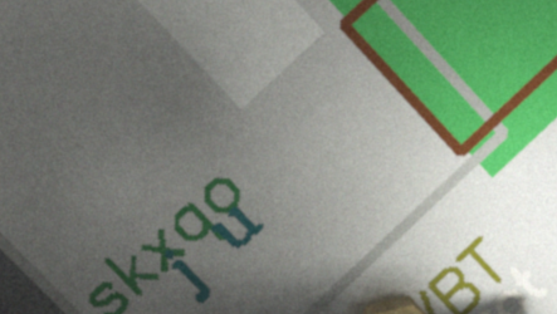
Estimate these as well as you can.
1. Estimate the distance between the camera and the surface at (126, 143). I need it in inches. Digits only.
5.7
2. The surface at (234, 238) and the surface at (281, 248): distance? I need it in inches. Digits only.
0.5
3. Give me the depth of the surface at (234, 238). I need it in inches. Digits only.
5.6
